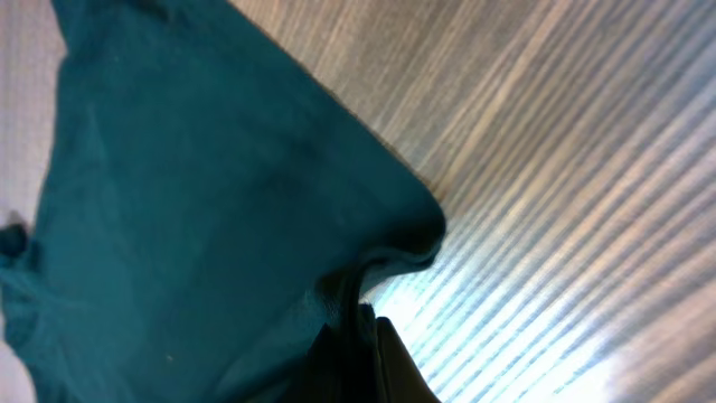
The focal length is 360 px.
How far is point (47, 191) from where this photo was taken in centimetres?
35.9

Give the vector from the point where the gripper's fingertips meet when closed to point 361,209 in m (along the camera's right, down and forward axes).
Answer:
(0.004, -0.030, 0.105)

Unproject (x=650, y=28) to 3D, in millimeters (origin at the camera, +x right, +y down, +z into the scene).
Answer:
(106, -61, 128)

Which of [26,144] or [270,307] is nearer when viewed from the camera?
[270,307]

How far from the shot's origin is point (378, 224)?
197 millimetres

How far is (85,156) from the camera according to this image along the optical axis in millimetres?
312

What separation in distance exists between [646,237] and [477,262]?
0.224 feet

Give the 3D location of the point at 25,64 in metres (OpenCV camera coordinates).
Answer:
(-0.292, -0.120, 0.319)

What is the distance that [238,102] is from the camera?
0.220 m

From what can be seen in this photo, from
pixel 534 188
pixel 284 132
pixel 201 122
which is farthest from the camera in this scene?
pixel 201 122

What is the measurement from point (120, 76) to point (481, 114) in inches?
10.09

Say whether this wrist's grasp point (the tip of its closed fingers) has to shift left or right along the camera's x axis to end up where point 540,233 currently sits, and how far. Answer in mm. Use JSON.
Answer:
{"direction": "right", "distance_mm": 84}

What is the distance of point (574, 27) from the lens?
0.453 feet

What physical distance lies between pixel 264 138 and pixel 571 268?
17.4cm

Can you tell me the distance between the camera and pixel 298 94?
20.0 centimetres

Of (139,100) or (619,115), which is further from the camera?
(139,100)

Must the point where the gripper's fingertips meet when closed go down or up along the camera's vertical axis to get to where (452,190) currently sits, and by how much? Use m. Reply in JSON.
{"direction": "up", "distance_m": 0.039}

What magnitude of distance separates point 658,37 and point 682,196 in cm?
5.9

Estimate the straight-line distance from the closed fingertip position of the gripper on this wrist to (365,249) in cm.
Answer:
11.1

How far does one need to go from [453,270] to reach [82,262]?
37.1 centimetres

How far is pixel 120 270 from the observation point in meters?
0.335

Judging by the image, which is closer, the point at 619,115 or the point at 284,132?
the point at 619,115

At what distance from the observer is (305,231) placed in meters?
0.222

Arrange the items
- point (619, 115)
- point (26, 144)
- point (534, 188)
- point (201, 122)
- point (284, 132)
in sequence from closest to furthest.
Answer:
point (619, 115), point (534, 188), point (284, 132), point (201, 122), point (26, 144)

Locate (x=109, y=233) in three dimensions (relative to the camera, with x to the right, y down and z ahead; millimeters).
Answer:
(-223, 30, 326)

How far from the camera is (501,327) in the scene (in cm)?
18.1

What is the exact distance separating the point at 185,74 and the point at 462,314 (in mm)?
223
